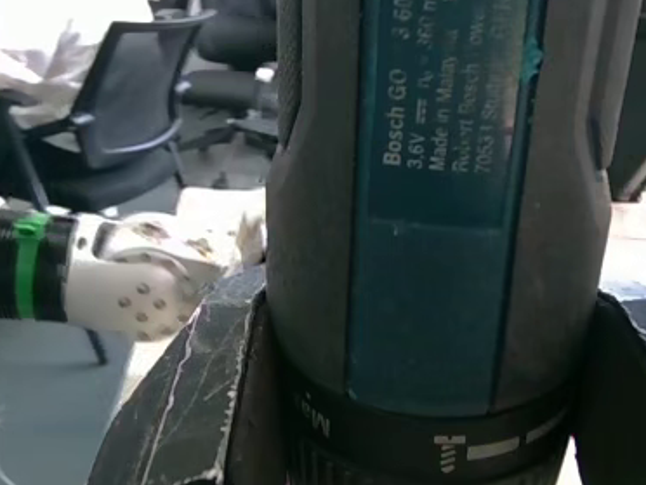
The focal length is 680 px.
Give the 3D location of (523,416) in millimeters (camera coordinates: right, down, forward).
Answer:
(22, 19, 73)

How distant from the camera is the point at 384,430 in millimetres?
73

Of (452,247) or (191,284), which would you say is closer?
(452,247)

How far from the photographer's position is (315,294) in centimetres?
7.0

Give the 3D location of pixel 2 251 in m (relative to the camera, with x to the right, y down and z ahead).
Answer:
(-0.153, 0.004, 0.337)

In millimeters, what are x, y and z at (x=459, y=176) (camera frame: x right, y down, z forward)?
(12, -6, 61)

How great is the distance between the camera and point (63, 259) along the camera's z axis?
33.7 cm

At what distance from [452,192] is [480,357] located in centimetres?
1.8

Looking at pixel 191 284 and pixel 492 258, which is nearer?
pixel 492 258

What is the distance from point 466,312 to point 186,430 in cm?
2.8

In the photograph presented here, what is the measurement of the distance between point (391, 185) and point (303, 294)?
1.6 centimetres

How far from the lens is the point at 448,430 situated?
7.2 cm

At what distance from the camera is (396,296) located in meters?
0.066

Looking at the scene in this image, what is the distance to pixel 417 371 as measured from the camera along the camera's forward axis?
6.9 cm

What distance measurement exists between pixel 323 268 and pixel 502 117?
2.3 centimetres

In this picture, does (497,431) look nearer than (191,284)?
Yes

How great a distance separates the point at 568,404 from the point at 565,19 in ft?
0.145

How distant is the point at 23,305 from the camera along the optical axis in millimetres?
341

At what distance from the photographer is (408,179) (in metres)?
0.062

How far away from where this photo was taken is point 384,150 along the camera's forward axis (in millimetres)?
61
